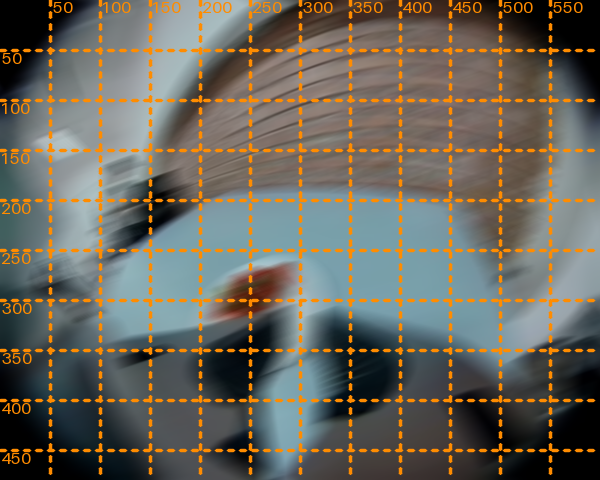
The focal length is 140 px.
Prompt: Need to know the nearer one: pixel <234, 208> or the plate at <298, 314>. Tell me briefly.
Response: Going with the plate at <298, 314>.

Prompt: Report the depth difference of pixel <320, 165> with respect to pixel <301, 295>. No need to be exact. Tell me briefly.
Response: Something like 12 inches.

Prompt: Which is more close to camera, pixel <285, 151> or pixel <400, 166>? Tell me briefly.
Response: I'd say pixel <400, 166>.

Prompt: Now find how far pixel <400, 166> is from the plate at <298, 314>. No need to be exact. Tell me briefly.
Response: approx 18 inches

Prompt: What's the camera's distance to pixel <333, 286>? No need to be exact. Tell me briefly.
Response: 7 inches or so.

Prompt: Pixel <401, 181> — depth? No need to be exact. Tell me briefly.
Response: About 14 inches.

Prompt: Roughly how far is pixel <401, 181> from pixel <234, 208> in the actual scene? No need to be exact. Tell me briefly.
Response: Looks like 23 inches.

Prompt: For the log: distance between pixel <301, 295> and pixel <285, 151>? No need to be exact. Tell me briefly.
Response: The distance is about 21 inches.

